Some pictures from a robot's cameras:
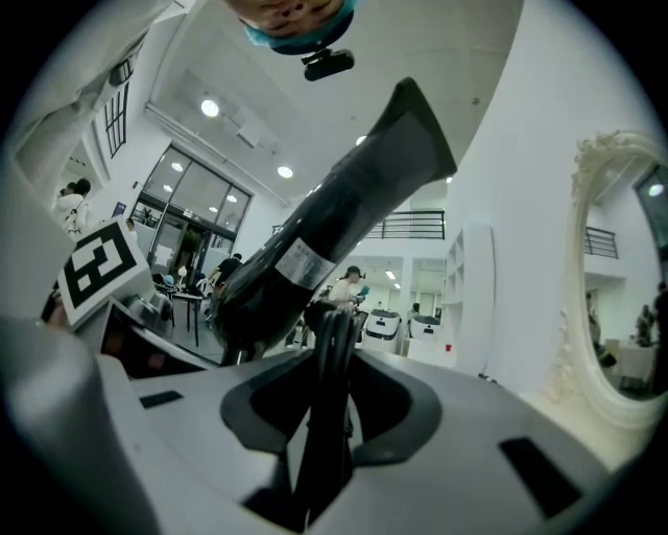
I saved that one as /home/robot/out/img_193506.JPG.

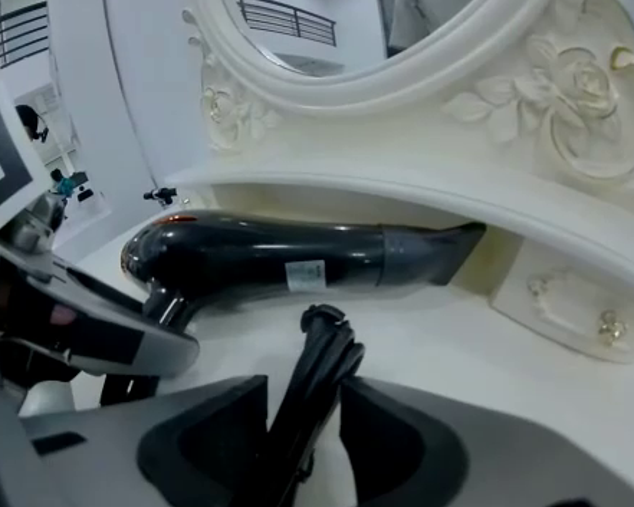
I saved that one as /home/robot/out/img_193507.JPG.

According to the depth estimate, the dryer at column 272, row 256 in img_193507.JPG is 0.14 m from the camera.
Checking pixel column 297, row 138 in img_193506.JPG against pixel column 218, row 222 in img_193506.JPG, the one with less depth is pixel column 297, row 138 in img_193506.JPG.
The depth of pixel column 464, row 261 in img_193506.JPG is 1.00 m.
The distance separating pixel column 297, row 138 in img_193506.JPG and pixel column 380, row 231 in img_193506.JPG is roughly 3.39 m.
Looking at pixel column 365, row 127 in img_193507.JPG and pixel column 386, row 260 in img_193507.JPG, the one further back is pixel column 365, row 127 in img_193507.JPG.
